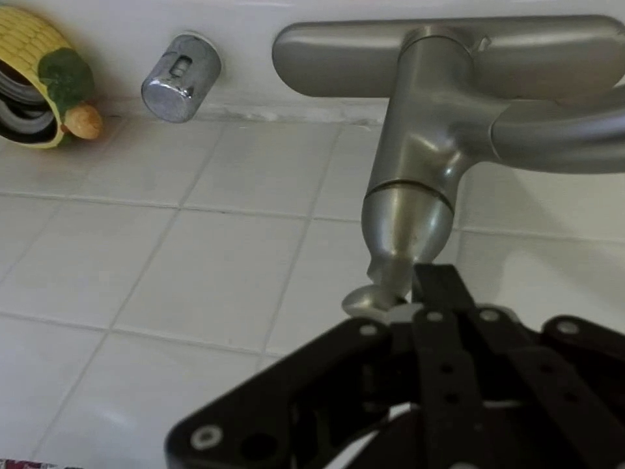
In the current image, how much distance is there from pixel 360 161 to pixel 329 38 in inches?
3.74

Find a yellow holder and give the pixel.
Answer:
(10, 71)

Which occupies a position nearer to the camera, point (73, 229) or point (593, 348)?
point (593, 348)

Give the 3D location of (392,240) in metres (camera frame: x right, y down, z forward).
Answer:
(0.041, 0.003, 0.238)

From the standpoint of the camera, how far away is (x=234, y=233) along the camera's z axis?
1.189 feet

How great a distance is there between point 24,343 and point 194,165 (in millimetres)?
181

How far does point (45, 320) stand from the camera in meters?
0.345

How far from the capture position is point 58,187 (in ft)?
1.430

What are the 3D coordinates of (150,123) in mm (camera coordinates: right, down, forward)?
(-154, -106, 472)

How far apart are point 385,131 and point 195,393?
193 mm

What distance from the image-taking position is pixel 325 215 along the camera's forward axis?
1.168ft

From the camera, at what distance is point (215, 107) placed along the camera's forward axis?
0.449 metres

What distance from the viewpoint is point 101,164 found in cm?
44.6

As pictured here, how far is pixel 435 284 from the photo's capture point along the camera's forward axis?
147 millimetres

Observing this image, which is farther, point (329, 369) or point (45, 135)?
point (45, 135)

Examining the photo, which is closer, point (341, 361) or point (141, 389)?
point (341, 361)

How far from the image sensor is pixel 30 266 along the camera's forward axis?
382mm

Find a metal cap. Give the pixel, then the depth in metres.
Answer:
(182, 78), 0.371 metres

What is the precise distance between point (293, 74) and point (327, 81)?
29mm
